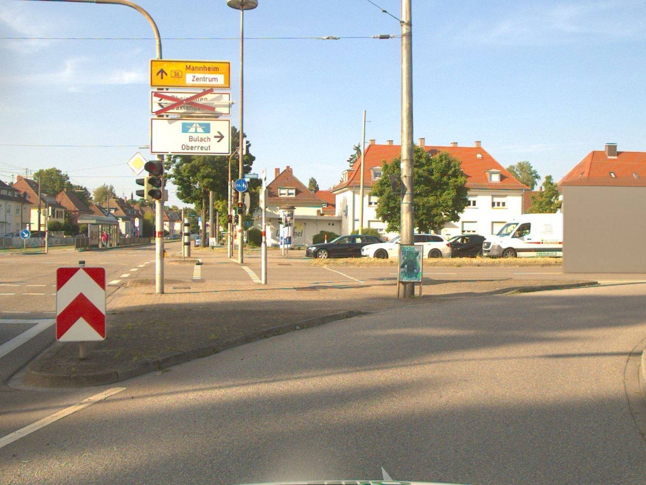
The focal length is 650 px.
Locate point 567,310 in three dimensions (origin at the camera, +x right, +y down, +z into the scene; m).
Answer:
(5.42, 1.42, 14.41)

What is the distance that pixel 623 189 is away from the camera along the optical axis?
75.3 meters

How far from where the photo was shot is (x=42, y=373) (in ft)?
22.2

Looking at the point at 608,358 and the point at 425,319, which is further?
the point at 425,319

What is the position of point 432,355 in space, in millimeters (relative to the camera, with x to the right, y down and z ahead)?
(1434, 1403, 8536)

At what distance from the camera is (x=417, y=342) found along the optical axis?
957 centimetres

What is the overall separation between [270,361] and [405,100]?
982cm

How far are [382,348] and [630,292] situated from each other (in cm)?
1273

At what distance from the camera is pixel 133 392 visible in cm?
620

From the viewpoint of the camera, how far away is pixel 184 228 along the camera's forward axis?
157 ft

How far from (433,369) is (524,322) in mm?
4955

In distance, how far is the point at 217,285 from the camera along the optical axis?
19.2m

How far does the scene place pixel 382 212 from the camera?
2284 inches

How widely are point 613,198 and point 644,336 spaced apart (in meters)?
71.2

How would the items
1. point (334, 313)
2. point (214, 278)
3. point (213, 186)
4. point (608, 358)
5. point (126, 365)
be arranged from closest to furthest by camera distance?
1. point (126, 365)
2. point (608, 358)
3. point (334, 313)
4. point (214, 278)
5. point (213, 186)

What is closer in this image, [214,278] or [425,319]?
[425,319]

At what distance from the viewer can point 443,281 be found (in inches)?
810

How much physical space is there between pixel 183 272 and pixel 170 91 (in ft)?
32.1

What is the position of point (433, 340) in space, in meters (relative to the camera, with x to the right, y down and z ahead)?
(1.66, 1.40, 9.80)

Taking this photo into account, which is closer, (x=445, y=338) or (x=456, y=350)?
(x=456, y=350)

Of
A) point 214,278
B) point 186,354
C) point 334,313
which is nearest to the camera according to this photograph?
point 186,354

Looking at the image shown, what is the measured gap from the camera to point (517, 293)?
1795cm

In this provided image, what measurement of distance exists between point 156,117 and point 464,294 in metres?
9.03
